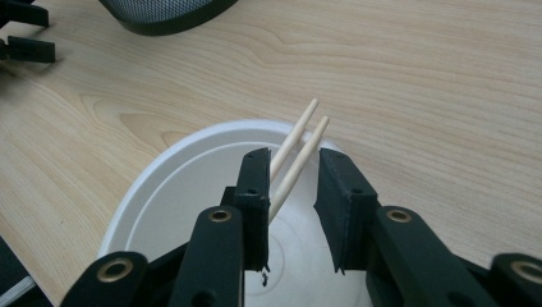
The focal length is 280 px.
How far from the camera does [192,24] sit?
0.284 m

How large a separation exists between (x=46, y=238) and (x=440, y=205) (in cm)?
26.7

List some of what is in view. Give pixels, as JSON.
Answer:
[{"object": "chopsticks", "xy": [312, 142]}, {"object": "bowl", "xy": [173, 186]}]

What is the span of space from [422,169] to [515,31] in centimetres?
12.3

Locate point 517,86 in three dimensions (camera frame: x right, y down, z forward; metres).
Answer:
(0.150, -0.041, 0.167)

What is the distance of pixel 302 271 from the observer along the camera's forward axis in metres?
0.153

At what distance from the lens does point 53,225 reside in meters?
0.210

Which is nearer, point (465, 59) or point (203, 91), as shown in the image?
point (465, 59)

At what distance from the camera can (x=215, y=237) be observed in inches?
2.44

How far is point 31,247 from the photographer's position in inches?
8.11

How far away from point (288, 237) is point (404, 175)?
0.076 metres

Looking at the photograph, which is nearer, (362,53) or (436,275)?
(436,275)

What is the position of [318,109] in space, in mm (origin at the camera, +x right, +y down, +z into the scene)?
(35, -31, 197)

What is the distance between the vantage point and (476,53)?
18.5cm

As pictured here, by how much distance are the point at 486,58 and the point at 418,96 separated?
0.052 m

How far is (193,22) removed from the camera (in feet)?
0.924

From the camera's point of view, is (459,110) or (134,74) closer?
(459,110)

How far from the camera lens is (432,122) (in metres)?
0.171
